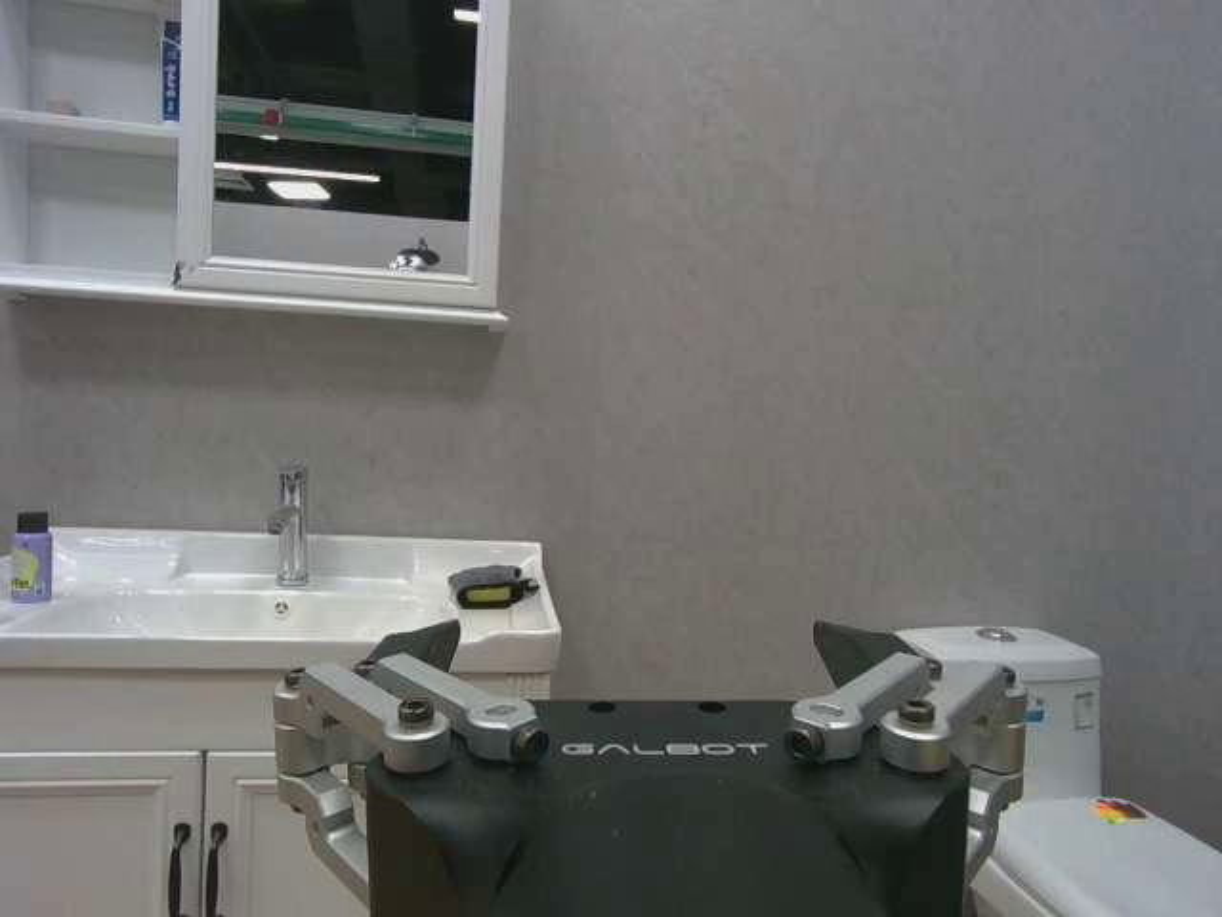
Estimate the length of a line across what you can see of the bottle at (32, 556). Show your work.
Physical size ≈ 12.2 cm
Endpoints: (32, 512), (32, 602)
Apparent size = 602 - 512 = 90 px
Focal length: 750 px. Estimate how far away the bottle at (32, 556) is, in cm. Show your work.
Depth = focal length * physical size / apparent size = 750 * 12.2 / 90 = 101.7 cm
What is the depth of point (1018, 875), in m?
1.098
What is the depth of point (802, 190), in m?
1.309
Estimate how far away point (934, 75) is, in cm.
132.3
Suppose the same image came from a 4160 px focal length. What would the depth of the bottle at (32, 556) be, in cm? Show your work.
Depth = focal length * physical size / apparent size = 4160 * 12.2 / 90 = 563.9 cm
